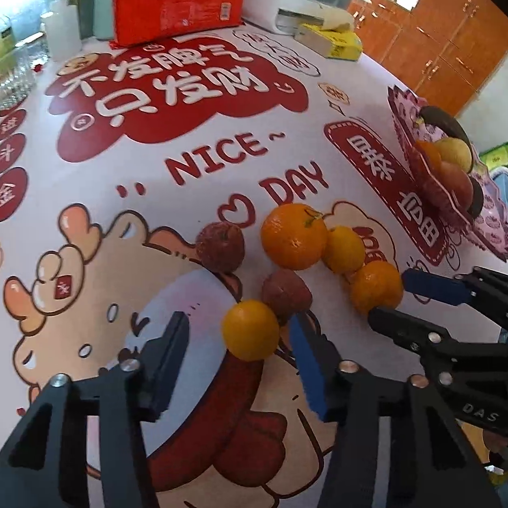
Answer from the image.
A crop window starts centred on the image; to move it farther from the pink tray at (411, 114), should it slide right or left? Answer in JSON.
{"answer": "left"}
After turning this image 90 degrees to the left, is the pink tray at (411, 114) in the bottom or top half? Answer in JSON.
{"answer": "top"}
